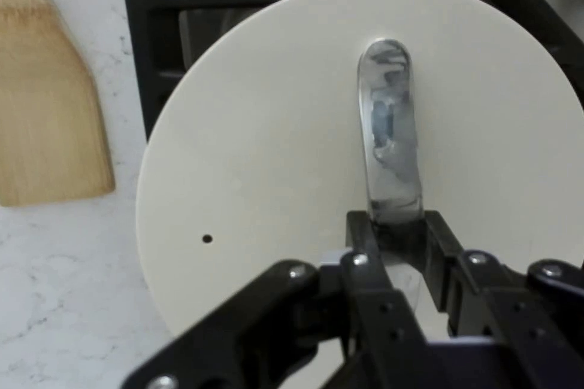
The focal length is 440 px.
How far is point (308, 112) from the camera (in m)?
0.17
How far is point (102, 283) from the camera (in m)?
0.26
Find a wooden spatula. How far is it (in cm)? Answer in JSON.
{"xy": [39, 108], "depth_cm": 22.8}
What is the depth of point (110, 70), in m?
0.23
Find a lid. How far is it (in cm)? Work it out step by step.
Pixel: (296, 167)
Edges: (139, 178), (579, 103)
Apparent size = √((579 - 139)² + (178 - 103)²) = 446 px
True size ≈ 17.4 cm
Depth = focal length · true size / apparent size = 440 · 17.4 / 446 = 17.2 cm
